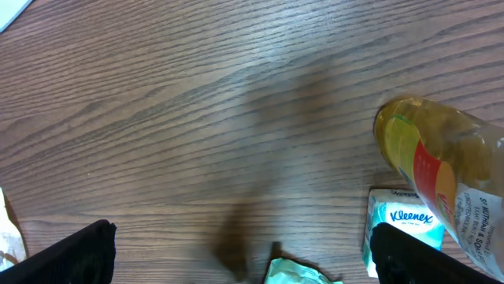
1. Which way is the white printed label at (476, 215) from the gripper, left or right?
right
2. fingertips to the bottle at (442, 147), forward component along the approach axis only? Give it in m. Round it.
0.03 m
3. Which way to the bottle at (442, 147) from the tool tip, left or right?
right
